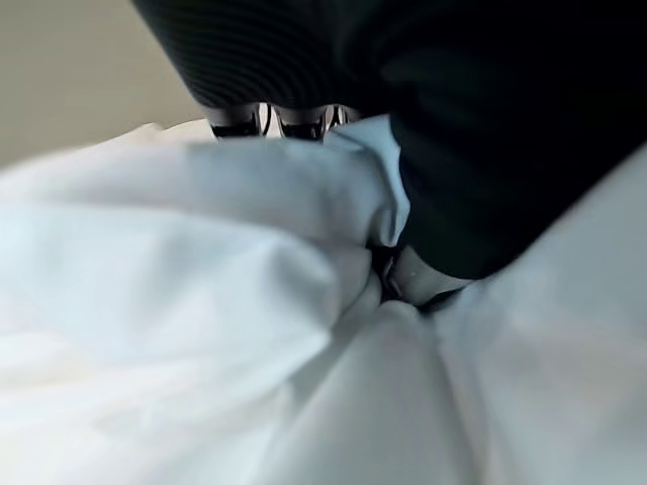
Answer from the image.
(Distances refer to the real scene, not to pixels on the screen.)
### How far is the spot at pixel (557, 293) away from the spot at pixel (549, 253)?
1.1 centimetres

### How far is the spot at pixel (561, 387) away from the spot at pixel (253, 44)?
11.5 centimetres

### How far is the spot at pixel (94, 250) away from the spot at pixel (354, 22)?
10.6 centimetres

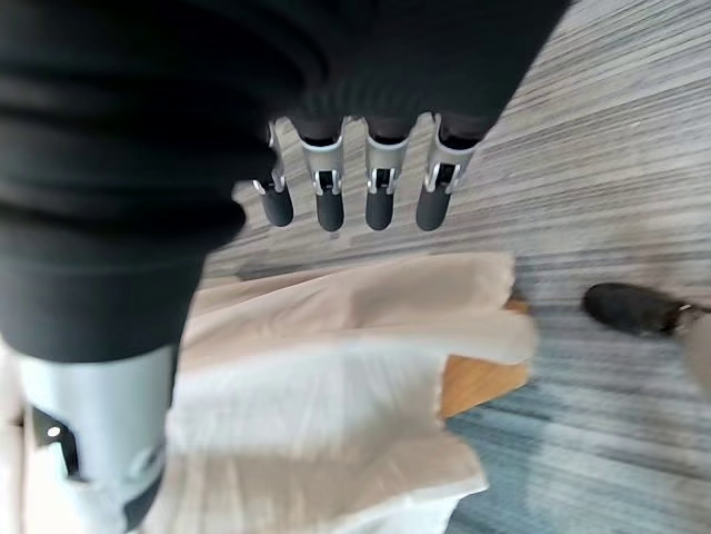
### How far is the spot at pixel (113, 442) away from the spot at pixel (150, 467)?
1.6 centimetres

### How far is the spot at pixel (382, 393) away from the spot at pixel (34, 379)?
25.0 centimetres

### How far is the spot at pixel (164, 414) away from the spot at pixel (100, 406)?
1.6 centimetres

